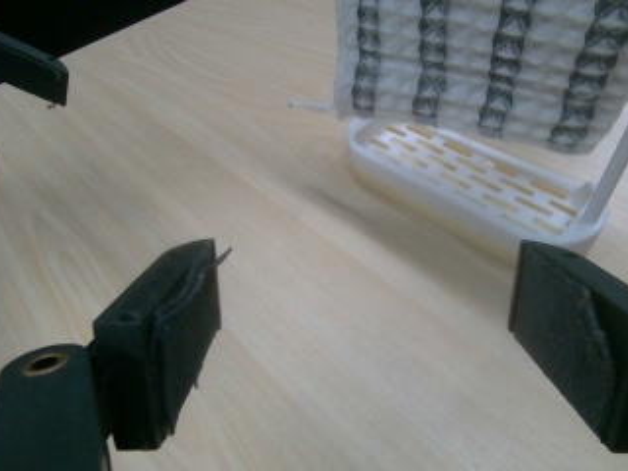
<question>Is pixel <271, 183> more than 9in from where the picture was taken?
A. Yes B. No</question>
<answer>A.</answer>
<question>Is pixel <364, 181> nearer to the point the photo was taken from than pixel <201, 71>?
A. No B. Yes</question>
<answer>B.</answer>
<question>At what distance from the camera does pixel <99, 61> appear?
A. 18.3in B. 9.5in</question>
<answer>A.</answer>
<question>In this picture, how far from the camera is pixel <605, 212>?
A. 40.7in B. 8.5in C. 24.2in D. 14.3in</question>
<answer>B.</answer>
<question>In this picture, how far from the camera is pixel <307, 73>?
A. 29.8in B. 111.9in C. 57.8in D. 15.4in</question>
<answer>D.</answer>
